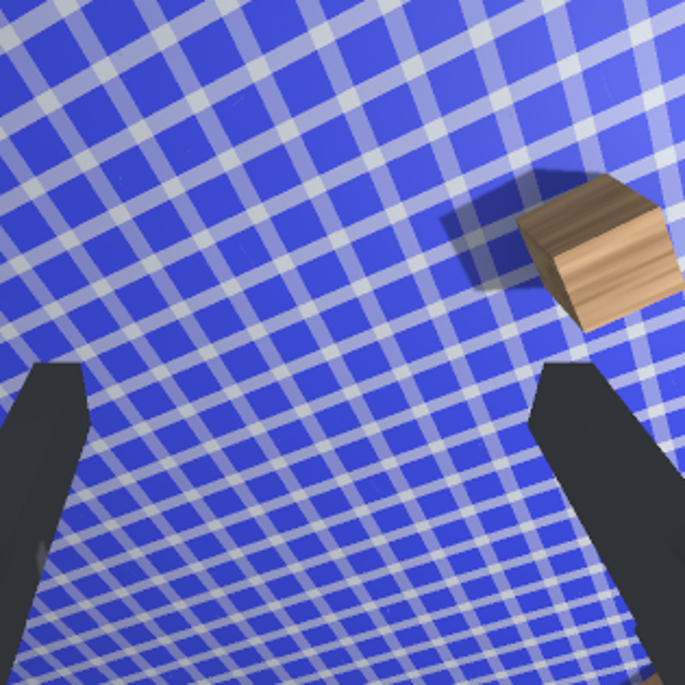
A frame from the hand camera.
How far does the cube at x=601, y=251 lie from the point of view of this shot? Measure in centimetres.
roughly 24.7 cm

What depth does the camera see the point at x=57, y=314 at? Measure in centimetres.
roughly 27.3 cm

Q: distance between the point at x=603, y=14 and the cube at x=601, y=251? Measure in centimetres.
roughly 8.5 cm

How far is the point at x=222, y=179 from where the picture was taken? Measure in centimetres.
roughly 25.0 cm

